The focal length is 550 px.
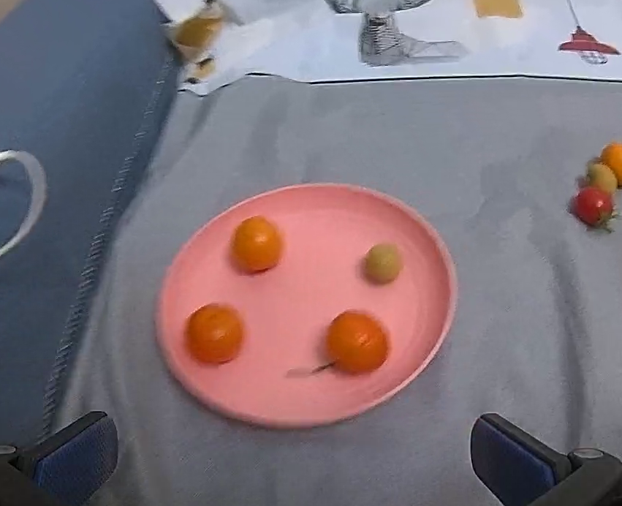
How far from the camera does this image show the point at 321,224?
42.3 centimetres

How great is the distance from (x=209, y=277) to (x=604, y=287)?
292 millimetres

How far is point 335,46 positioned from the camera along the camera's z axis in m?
0.610

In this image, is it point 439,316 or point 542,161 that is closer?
point 439,316

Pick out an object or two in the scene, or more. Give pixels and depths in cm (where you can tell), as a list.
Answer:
- pink plate (430, 310): 35.5 cm
- pale green-brown fruit (382, 263): 37.7 cm
- blue armrest (20, 163)
- white cable (33, 210)
- grey sofa cover (327, 148): 49.7 cm
- red cherry tomato (594, 204): 38.8 cm

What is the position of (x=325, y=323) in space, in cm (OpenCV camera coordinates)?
(1.0, 4.8, 36.7)

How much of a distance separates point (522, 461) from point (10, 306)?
293 mm

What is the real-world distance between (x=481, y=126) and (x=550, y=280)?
189 mm

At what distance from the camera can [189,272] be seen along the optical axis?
398 millimetres

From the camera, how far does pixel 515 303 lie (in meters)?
0.359

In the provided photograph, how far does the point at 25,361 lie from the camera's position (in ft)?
0.970

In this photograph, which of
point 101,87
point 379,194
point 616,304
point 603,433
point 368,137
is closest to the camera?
point 603,433

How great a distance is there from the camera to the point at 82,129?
407 millimetres

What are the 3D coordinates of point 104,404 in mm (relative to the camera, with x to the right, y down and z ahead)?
(-135, 98, 328)

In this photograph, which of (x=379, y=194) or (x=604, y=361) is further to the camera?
(x=379, y=194)

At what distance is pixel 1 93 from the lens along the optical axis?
372 millimetres

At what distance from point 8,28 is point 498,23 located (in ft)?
1.837

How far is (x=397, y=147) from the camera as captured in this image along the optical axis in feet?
1.599
